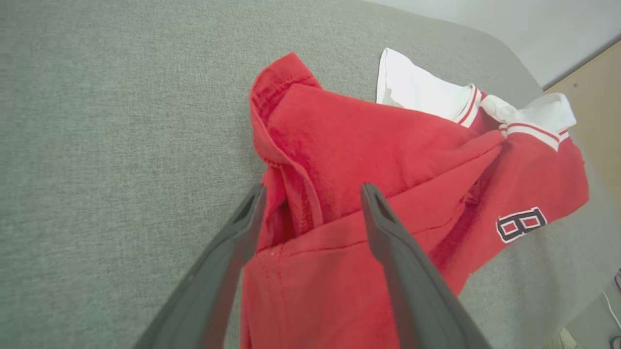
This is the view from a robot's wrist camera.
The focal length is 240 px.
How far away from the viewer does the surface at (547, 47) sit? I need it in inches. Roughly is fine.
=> ~30 in.
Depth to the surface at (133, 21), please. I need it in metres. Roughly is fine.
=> ~0.17 m.
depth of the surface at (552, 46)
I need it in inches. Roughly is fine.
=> ~30 in.
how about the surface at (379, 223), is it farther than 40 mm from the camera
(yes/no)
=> Yes.
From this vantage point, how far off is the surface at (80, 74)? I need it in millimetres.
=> ~142 mm.
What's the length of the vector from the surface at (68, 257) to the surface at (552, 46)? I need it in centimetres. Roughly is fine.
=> ~129 cm.
